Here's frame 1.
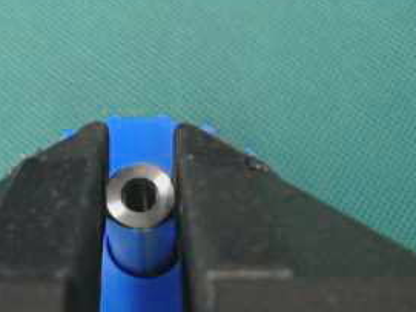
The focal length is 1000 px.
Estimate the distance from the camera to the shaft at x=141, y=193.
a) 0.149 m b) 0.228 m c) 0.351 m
a
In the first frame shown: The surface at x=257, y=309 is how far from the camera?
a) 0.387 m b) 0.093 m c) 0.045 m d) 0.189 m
b
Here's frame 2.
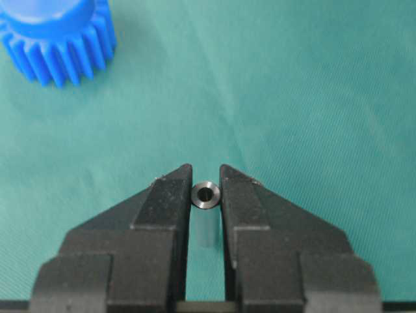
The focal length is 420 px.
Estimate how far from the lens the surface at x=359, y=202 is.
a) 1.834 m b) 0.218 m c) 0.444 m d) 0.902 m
b
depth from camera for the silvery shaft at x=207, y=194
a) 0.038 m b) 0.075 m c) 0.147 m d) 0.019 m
c
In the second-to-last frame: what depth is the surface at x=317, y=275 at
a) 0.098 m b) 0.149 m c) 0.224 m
a
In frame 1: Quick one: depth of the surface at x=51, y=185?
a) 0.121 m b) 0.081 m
a
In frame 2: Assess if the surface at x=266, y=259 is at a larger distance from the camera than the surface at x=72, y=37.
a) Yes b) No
b
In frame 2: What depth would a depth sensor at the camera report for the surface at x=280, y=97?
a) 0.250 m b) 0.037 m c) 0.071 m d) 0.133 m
a
